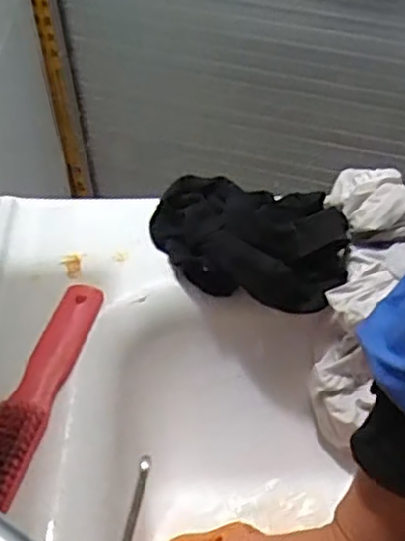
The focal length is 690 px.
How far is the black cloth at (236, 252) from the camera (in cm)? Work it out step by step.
Opposite edges: (149, 228), (346, 258)
Physical size ≈ 18.3 cm
Apparent size = √((346 - 149)² + (258 - 228)²) = 199 px
Depth = focal length × physical size / apparent size = 690 × 18.3 / 199 = 63.5 cm
